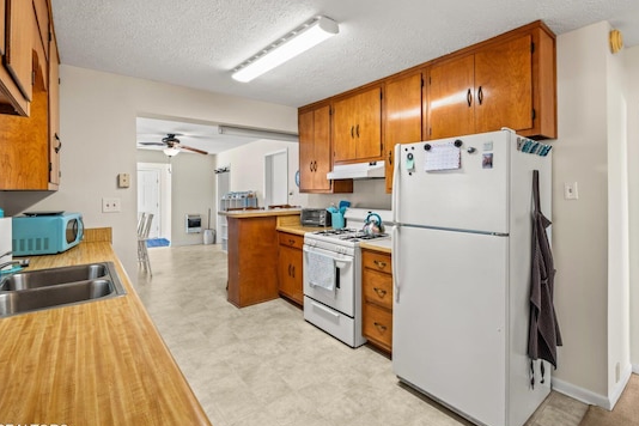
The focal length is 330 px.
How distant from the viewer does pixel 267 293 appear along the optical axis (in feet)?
12.9

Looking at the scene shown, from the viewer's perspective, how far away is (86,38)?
2344 millimetres

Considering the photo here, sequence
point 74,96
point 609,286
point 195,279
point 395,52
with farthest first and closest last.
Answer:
point 195,279
point 74,96
point 395,52
point 609,286

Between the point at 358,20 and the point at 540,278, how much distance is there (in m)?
1.88

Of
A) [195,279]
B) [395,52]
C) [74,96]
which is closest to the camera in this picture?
[395,52]

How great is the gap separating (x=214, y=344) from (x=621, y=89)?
365 cm

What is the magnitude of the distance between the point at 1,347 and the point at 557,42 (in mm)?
3088

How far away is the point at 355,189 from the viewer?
3868 mm

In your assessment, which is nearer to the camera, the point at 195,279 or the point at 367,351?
the point at 367,351

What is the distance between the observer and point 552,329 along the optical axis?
5.90 feet

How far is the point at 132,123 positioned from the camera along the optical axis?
10.2 ft

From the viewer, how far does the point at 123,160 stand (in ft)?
10.2

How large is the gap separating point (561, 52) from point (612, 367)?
6.66 ft

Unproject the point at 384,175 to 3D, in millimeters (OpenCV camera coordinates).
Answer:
(626, -361, 3043)

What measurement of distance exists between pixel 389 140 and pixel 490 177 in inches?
56.9

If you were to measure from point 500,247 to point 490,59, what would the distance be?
1.37 metres

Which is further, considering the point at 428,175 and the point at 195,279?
the point at 195,279

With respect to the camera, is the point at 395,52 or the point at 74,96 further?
the point at 74,96

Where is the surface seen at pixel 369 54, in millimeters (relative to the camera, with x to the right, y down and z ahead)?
(396, -1246, 2489)

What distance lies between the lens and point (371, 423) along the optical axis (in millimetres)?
1894

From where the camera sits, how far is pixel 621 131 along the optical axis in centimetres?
205

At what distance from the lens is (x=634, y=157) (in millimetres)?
2148

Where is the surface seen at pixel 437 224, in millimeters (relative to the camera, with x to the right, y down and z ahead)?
(715, 65, 1929)
